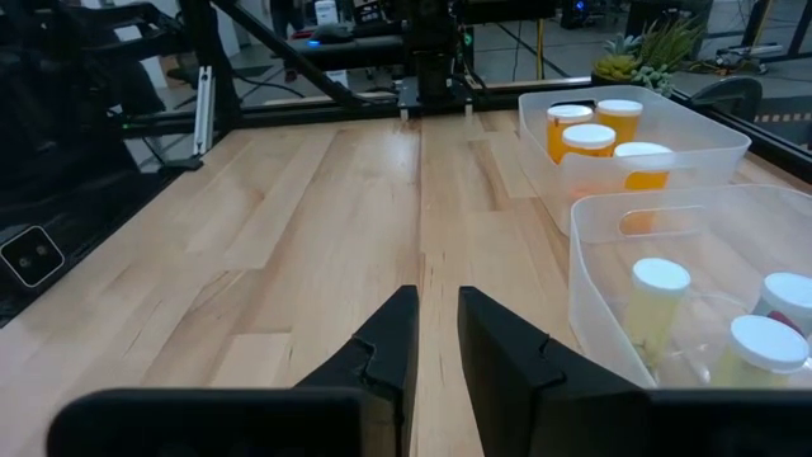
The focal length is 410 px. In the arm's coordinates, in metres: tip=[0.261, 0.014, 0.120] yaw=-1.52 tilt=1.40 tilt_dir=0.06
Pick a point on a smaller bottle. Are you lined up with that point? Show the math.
Smaller bottle: at (765, 354)
Where the gripper would land if it went straight down: below the picture
Offset right in the picture ~ 0.133 m
Offset up in the picture ~ 0.034 m
Picture right, in the arm's axes = (cos(yaw), sin(yaw)) = (cos(-1.52), sin(-1.52)) = (0.051, -0.999)
Picture up, in the arm's axes = (-sin(yaw), cos(yaw)) = (0.999, 0.051)
Move = offset right * picture right + offset up * picture up = 0.133 * (0.051, -0.999) + 0.034 * (0.999, 0.051) = (0.041, -0.131) m
New position = tip + move = (0.261, 0.014) + (0.041, -0.131) = (0.302, -0.117) m
Distance to move = sqrt(0.041**2 + (-0.131)**2) = 0.137 m
Lined up (within 0.02 m)? 0.137 >= 0.02, so no
